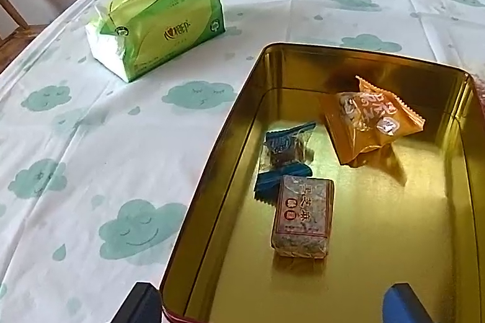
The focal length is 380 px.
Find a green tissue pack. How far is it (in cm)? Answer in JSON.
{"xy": [151, 25], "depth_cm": 35.2}
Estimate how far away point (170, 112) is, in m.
0.329
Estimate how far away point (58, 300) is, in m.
0.218
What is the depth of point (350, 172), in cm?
27.6
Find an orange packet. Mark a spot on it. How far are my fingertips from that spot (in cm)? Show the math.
Where the fingertips would meet: pixel (271, 289), depth ≈ 13.1 cm
Orange packet: pixel (364, 119), depth ≈ 27.7 cm
Forward = object depth - fingertip depth = 27.7 - 13.1 = 14.6 cm
Right of the fingertips ≈ 7.0 cm
Down from the fingertips ≈ -8.7 cm
Straight-line distance = √(forward² + right² + down²) = √(14.6² + 7.0² + (-8.7)²) = 18.4 cm
